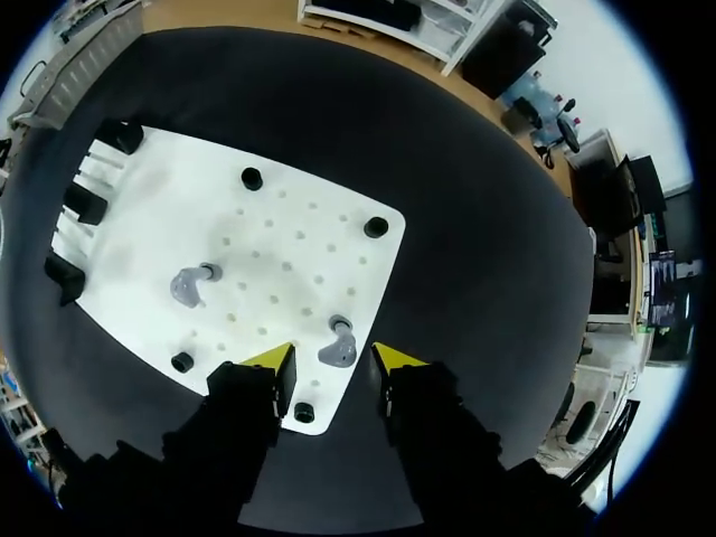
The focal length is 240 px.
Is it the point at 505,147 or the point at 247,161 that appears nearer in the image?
the point at 247,161

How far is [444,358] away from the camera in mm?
152

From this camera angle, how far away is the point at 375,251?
14.4cm

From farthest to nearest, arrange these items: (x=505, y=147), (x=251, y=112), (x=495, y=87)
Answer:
1. (x=495, y=87)
2. (x=505, y=147)
3. (x=251, y=112)

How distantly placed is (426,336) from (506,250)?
4.27 inches

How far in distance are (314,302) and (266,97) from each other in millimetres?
161

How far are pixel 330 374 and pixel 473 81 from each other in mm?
2007

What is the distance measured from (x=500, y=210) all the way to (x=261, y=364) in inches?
8.52

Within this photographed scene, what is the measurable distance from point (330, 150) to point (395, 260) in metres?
0.088

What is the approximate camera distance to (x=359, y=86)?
165mm

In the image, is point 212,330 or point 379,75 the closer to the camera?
point 212,330

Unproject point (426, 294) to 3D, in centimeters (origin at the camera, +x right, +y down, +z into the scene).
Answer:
(5.7, 2.3, 15.4)

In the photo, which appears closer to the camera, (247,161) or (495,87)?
(247,161)

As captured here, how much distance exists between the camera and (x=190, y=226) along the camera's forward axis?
12.5 centimetres

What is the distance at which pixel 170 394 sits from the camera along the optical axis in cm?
11.4

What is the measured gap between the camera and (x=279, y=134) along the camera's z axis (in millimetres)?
147

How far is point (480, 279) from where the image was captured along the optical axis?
0.539 feet

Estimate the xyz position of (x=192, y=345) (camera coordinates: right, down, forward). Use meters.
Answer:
(-0.092, 0.051, 0.118)

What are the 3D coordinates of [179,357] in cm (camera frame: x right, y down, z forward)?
(-9.7, 5.7, 10.8)

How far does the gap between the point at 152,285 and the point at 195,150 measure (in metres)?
0.096

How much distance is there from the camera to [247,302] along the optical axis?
0.418ft

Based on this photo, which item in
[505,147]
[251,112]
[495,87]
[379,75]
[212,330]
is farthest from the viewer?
[495,87]

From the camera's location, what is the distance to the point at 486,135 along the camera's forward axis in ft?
0.612
